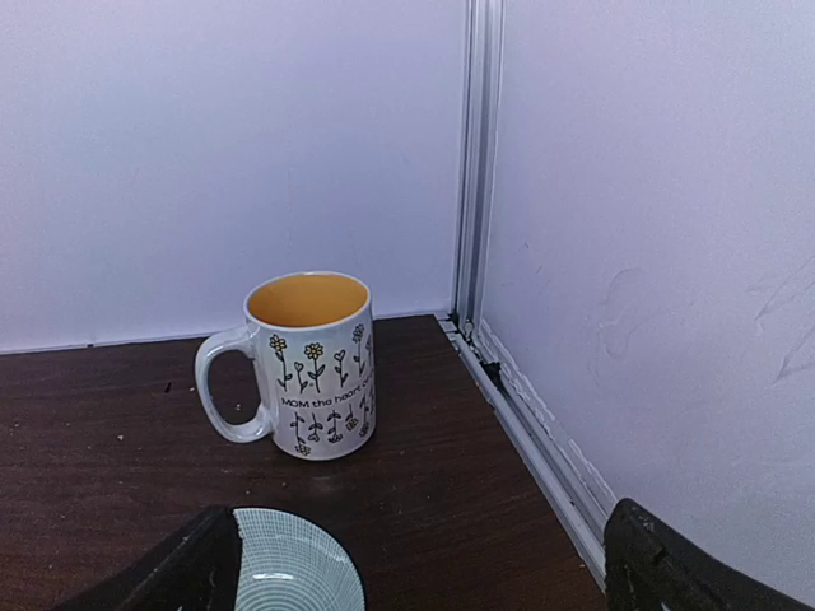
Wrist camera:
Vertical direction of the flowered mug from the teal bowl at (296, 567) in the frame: up
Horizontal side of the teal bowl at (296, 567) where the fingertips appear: right
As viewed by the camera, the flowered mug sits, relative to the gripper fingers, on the left.
